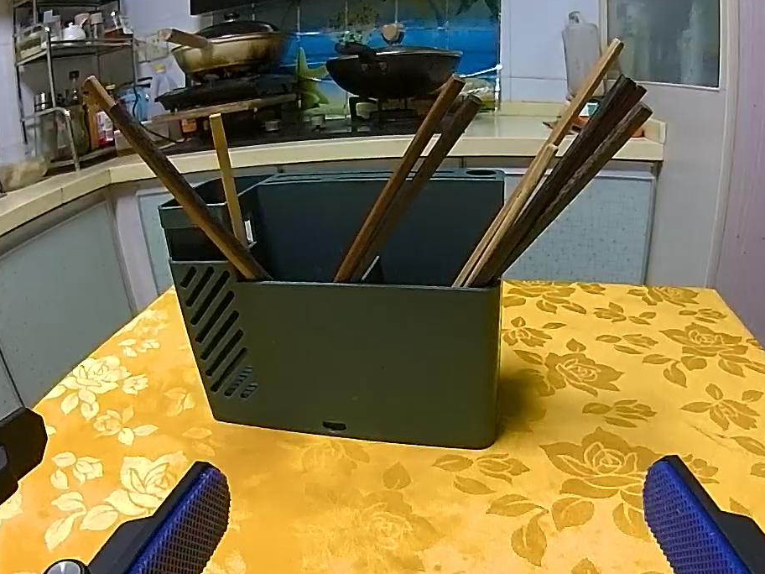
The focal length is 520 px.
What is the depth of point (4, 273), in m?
0.693
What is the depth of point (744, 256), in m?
0.712
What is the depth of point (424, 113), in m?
1.195
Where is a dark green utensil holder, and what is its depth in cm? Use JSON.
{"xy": [396, 357], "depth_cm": 30.4}
